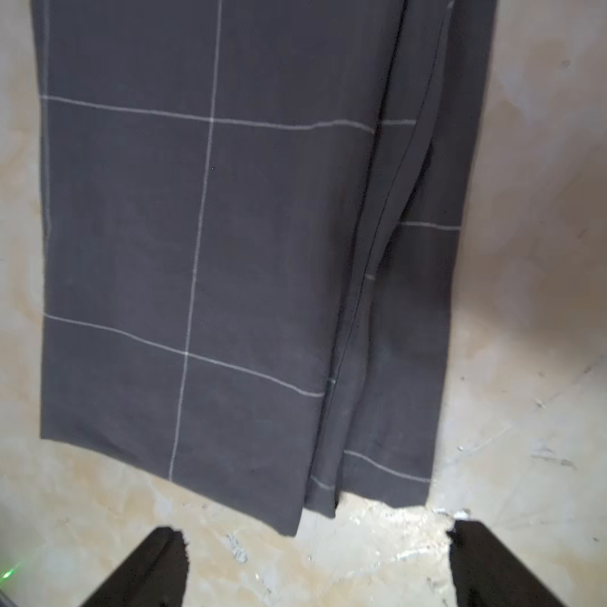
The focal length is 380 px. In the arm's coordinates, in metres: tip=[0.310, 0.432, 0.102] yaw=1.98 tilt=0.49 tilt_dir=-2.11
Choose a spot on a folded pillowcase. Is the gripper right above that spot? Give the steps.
Folded pillowcase: at (237, 266)
Where the gripper would land: (364, 446)
Offset right in the picture ~ -0.056 m
Offset up in the picture ~ 0.074 m
Picture right, in the arm's axes = (cos(yaw), sin(yaw)) = (cos(1.98), sin(1.98)) = (-0.398, 0.917)
Picture up, in the arm's axes = (-sin(yaw), cos(yaw)) = (-0.917, -0.398)
Move = offset right * picture right + offset up * picture up = -0.056 * (-0.398, 0.917) + 0.074 * (-0.917, -0.398) = (-0.046, -0.081) m
Target = tip + move = (0.310, 0.432) + (-0.046, -0.081) = (0.264, 0.351) m
Distance to move = sqrt((-0.046)**2 + (-0.081)**2) = 0.093 m
Lined up (within 0.02 m)? 0.093 >= 0.02, so no
